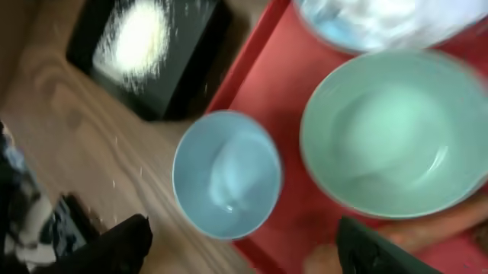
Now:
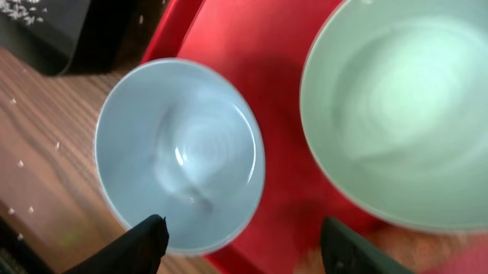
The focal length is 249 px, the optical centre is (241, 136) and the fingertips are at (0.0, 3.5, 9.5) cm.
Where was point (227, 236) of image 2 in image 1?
[248, 232]
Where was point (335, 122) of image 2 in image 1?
[332, 152]
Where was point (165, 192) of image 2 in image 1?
[214, 204]
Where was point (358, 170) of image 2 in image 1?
[353, 186]
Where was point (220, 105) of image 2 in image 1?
[255, 142]
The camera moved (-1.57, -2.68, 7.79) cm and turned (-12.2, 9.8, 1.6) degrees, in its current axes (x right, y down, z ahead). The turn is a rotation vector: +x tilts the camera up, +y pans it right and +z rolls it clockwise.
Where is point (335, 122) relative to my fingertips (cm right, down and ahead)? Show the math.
Match in image 1: (332, 152)
Lens distortion: small
With the camera's turn undone = (332, 152) rotated by (12.2, -9.8, -1.6) degrees = (286, 97)
Shift in x = 286 - 335 = -49 px
Pixels from centre = 286 - 241 = 45 px
Depth = (focal length * move right - pixels from centre * move ahead) / shift = (249 * (-1.57) - 45 * 7.79) / (-49) = (-390.93 - 350.55) / (-49) = -741.48 / (-49) = 15.1 cm
Right of the camera = (x - centre x) * depth / focal length = (335 - 241) * 15.1 / 249 = 5.7 cm
Down from the camera = (y - centre y) * depth / focal length = (122 - 136) * 15.1 / 249 = -0.8 cm
From the fingertips = (right, down, depth) - fingertips = (5.7, -0.8, 15.1) - (0.0, 3.5, 9.5) = (5.7, -4.3, 5.6) cm
Between the fingers? no
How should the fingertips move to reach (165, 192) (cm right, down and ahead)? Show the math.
Match in image 1: (214, 204)
Lens distortion: small
With the camera's turn undone = (214, 204) rotated by (12.2, -9.8, -1.6) degrees = (172, 152)
Shift in y = 152 - 192 = -40 px
Pixels from centre = 152 - 136 = 16 px
Depth = (focal length * move down - pixels from centre * move ahead) / shift = (249 * (-2.68) - 16 * 7.79) / (-40) = (-667.32 - 124.64) / (-40) = -791.96 / (-40) = 19.8 cm
Right of the camera = (x - centre x) * depth / focal length = (165 - 241) * 19.8 / 249 = -6.0 cm
Down from the camera = (y - centre y) * depth / focal length = (192 - 136) * 19.8 / 249 = 4.5 cm
From the fingertips = (right, down, depth) - fingertips = (-6.0, 4.5, 19.8) - (0.0, 3.5, 9.5) = (-6.0, 1.0, 10.3) cm
Between the fingers? no
